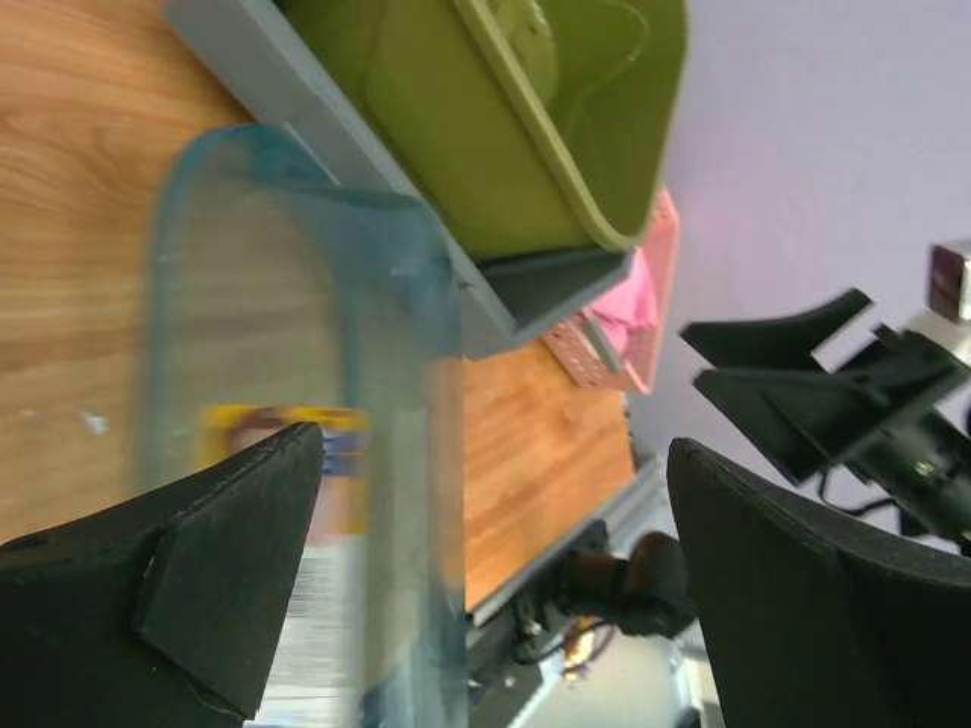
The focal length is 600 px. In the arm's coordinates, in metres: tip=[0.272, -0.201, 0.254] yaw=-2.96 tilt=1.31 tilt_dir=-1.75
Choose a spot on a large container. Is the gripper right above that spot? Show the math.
Large container: at (521, 109)
Where the gripper would land: (96, 470)
Gap right in the picture ~ 0.109 m
Gap up in the picture ~ 0.200 m
Picture right, in the arm's axes = (cos(yaw), sin(yaw)) = (cos(-2.96), sin(-2.96)) = (-0.984, -0.181)
Picture up, in the arm's axes = (-sin(yaw), cos(yaw)) = (0.181, -0.984)
Move = gap right * picture right + gap up * picture up = 0.109 * (-0.984, -0.181) + 0.200 * (0.181, -0.984) = (-0.071, -0.217) m
New position = tip + move = (0.272, -0.201) + (-0.071, -0.217) = (0.201, -0.418) m
Length of the move = sqrt((-0.071)**2 + (-0.217)**2) = 0.228 m
Lined up (within 0.02 m)? 0.228 >= 0.02, so no
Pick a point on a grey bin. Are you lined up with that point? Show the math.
Grey bin: at (245, 38)
Where the gripper would land: (96, 470)
Gap right in the picture ~ -0.001 m
Gap up in the picture ~ 0.214 m
Picture right, in the arm's axes = (cos(yaw), sin(yaw)) = (cos(-2.96), sin(-2.96)) = (-0.984, -0.181)
Picture up, in the arm's axes = (-sin(yaw), cos(yaw)) = (0.181, -0.984)
Move = gap right * picture right + gap up * picture up = -0.001 * (-0.984, -0.181) + 0.214 * (0.181, -0.984) = (0.040, -0.210) m
New position = tip + move = (0.272, -0.201) + (0.040, -0.210) = (0.312, -0.411) m
Length of the move = sqrt(0.040**2 + (-0.210)**2) = 0.214 m
Lined up (within 0.02 m)? 0.214 >= 0.02, so no
